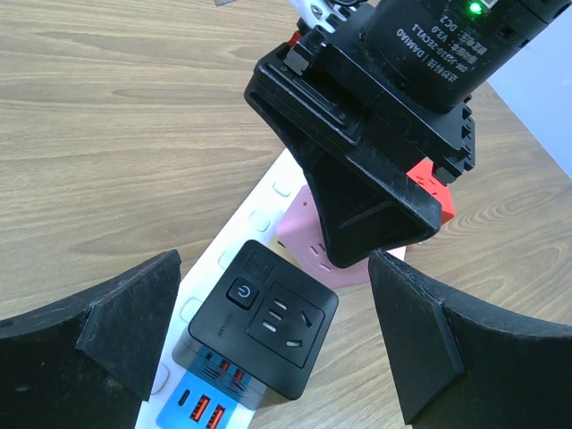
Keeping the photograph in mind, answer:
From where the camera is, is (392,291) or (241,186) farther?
(241,186)

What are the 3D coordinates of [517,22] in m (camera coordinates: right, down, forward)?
(0.077, -0.066, 0.117)

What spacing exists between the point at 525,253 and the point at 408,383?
0.416 metres

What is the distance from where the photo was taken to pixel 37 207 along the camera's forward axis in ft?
0.769

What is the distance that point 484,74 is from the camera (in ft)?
0.442

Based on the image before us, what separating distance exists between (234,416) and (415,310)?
0.145 metres

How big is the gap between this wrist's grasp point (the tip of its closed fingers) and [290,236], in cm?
7.4

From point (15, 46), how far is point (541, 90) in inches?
31.15

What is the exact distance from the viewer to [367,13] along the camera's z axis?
6.03 inches

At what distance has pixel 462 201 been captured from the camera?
1.435 feet

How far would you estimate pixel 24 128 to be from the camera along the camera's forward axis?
0.260m

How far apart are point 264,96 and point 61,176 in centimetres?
19.5

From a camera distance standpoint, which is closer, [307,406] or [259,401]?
[259,401]

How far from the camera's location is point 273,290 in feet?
0.565

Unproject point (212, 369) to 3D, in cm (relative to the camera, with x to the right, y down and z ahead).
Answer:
(-3.7, 7.3, 17.0)

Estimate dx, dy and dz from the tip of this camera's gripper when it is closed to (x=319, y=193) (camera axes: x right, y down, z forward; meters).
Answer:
(0.021, -0.029, 0.025)

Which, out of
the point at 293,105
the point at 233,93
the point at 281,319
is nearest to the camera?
the point at 293,105

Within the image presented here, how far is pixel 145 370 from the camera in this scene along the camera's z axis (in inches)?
4.52

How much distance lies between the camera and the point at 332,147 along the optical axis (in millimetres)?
139

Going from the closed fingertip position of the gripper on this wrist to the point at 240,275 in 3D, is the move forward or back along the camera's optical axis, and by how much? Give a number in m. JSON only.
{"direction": "forward", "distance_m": 0.021}

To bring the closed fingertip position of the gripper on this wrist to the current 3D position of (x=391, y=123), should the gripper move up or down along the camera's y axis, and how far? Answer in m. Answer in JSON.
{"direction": "up", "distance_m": 0.055}

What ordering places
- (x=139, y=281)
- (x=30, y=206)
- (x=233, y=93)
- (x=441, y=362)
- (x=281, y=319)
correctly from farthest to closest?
(x=233, y=93), (x=30, y=206), (x=281, y=319), (x=139, y=281), (x=441, y=362)

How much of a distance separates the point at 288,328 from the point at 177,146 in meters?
0.209

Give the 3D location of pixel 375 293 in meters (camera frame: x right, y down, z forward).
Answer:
(0.036, 0.030, 0.144)

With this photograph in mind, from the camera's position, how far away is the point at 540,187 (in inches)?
21.34

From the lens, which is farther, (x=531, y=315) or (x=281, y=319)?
(x=531, y=315)

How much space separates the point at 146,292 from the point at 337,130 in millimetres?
91
